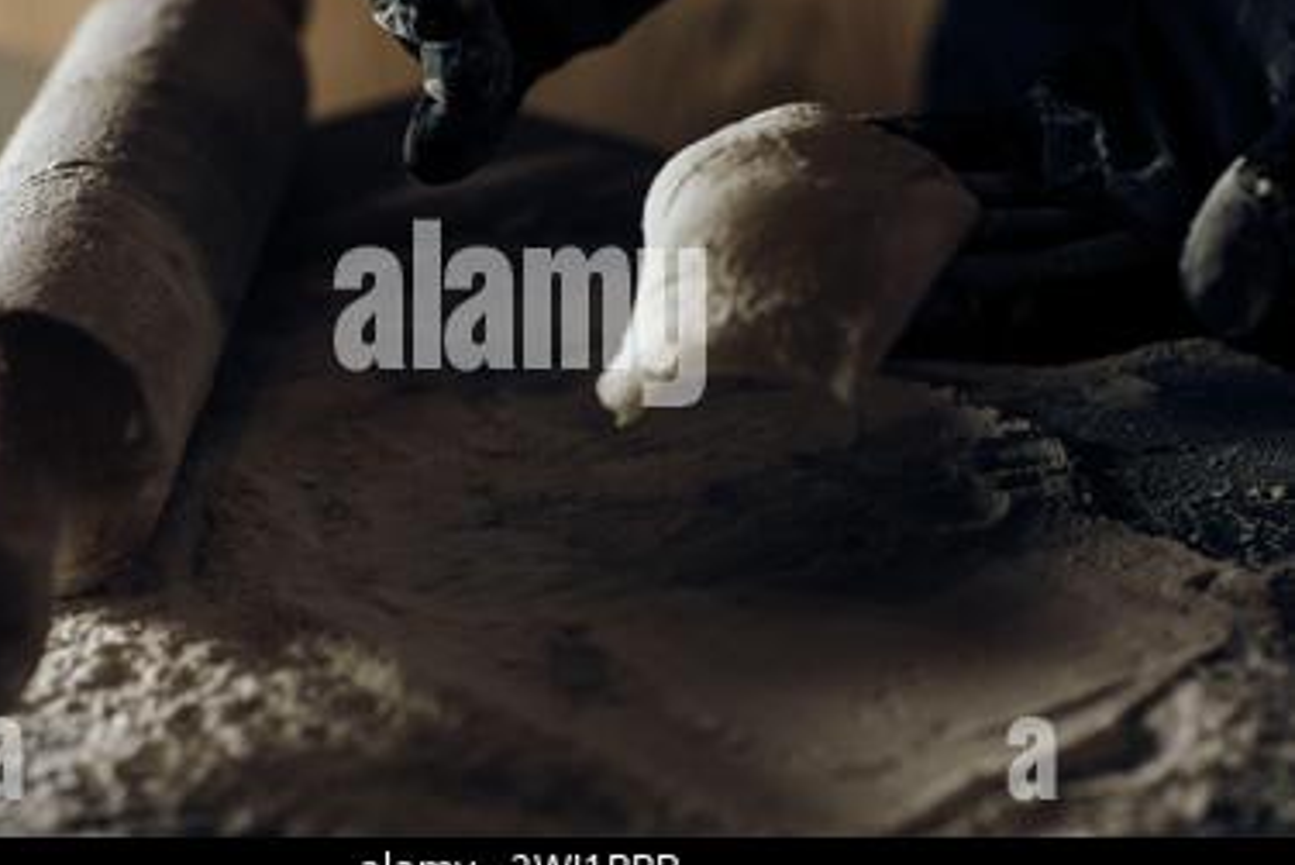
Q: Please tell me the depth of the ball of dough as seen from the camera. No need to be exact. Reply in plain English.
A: Seen from the camera, the ball of dough lies at a depth of 88 cm.
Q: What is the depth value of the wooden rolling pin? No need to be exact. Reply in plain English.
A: The depth at the wooden rolling pin is 92 cm.
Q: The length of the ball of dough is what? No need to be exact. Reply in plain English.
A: Lengthwise, the ball of dough comes in at around 10 cm.
